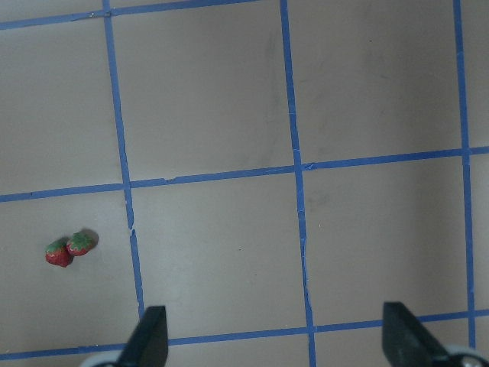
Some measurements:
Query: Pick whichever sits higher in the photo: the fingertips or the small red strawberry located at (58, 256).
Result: the small red strawberry located at (58, 256)
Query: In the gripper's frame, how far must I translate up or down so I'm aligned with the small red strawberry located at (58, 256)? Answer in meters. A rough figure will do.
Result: down by 0.07
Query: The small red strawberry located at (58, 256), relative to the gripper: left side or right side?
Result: left
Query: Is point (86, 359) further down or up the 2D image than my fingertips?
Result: down
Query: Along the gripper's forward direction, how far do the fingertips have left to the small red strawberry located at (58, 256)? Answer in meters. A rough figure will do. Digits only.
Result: 0.32
